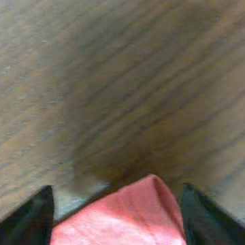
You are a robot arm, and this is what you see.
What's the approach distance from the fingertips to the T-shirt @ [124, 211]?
about 5 millimeters
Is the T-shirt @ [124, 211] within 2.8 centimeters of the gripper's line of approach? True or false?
true
